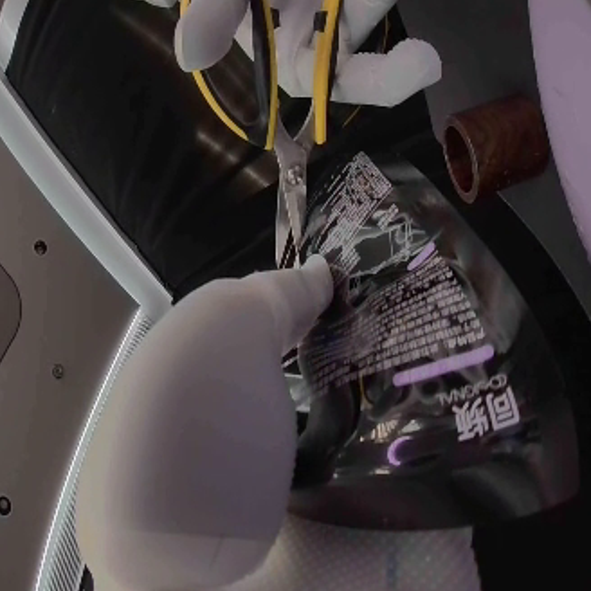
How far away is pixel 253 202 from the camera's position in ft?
3.976

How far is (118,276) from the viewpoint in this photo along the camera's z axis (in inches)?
47.70

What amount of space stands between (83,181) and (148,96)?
63.3cm

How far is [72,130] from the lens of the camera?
885 millimetres

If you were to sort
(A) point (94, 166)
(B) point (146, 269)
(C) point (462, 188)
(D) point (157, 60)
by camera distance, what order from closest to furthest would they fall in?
1. (C) point (462, 188)
2. (D) point (157, 60)
3. (A) point (94, 166)
4. (B) point (146, 269)

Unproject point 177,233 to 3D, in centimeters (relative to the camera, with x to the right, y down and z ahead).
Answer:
(-67.7, -30.3, 130.6)

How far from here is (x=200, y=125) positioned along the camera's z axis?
39.04 inches

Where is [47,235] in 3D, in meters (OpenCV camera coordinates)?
(-1.289, -0.301, 0.861)

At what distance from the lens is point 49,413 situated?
71.4cm

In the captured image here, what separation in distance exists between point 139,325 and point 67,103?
3.705ft

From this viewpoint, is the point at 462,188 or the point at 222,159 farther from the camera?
the point at 222,159

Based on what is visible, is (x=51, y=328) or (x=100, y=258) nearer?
(x=51, y=328)

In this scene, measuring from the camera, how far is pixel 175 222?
127.0 cm

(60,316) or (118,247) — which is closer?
(60,316)

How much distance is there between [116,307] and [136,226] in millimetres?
416

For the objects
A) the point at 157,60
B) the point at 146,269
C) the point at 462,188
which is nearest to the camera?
the point at 462,188

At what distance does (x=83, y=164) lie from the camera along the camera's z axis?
3.309 feet

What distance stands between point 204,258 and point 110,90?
91.7 centimetres

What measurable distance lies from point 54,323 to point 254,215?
1.148 m

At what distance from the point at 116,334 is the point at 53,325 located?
364 mm

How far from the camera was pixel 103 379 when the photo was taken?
1.004 meters

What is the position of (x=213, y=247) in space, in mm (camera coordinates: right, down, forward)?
(-471, -229, 1362)

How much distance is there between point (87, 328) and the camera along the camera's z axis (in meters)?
0.990
